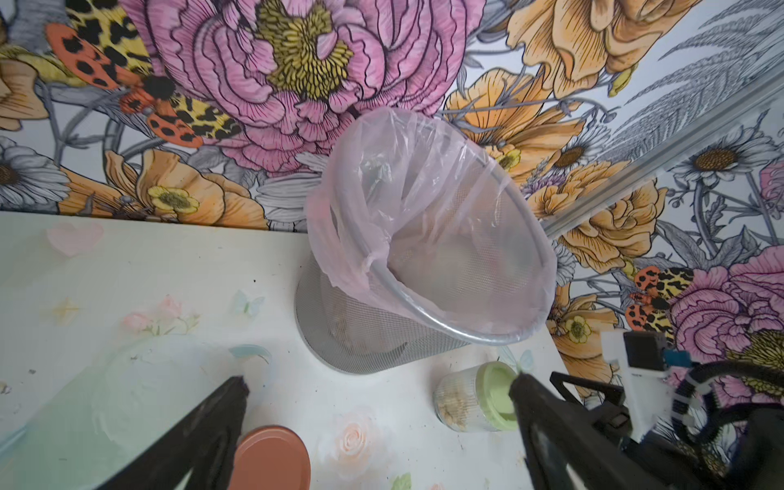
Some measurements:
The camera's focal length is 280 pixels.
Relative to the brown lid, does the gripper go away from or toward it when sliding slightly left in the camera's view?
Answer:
toward
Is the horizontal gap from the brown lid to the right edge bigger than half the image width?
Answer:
yes
